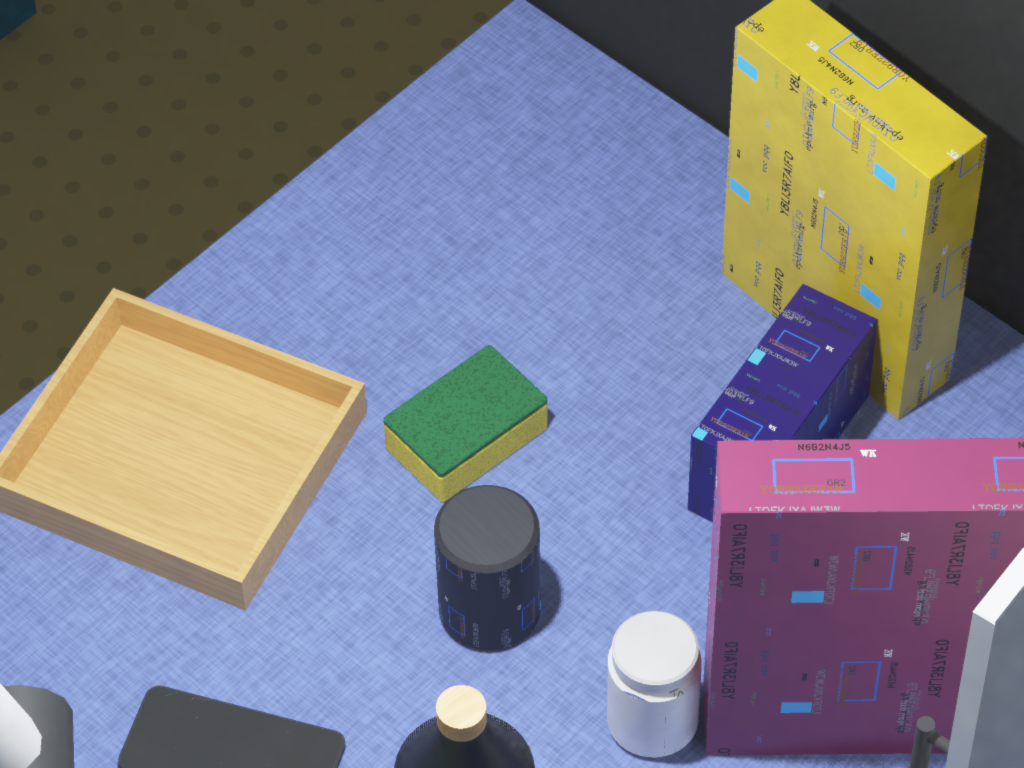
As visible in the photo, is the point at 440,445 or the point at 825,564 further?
the point at 440,445

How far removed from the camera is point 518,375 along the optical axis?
2.511 m

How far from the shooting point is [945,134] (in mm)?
2325

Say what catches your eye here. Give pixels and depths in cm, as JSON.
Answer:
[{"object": "box", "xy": [850, 191], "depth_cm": 239.3}, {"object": "can", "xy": [488, 567], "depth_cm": 232.8}]

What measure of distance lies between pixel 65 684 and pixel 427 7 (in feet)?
5.484

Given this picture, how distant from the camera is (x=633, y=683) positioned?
2.288 metres

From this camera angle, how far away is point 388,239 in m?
2.640

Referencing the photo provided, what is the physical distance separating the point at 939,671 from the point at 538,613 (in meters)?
0.309

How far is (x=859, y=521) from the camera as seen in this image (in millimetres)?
2124

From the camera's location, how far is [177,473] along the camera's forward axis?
250.7 centimetres

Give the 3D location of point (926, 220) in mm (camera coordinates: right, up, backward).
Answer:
(288, 114, -2339)

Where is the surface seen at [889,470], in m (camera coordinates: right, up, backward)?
(0.239, -0.055, -2.133)

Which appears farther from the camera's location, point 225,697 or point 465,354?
point 465,354

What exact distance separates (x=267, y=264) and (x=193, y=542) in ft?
0.870

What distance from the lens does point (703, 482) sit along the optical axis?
244.4 cm

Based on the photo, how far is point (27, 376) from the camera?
142.42 inches

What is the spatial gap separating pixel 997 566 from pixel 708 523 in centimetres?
35.4

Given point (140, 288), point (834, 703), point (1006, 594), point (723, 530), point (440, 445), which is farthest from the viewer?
point (140, 288)
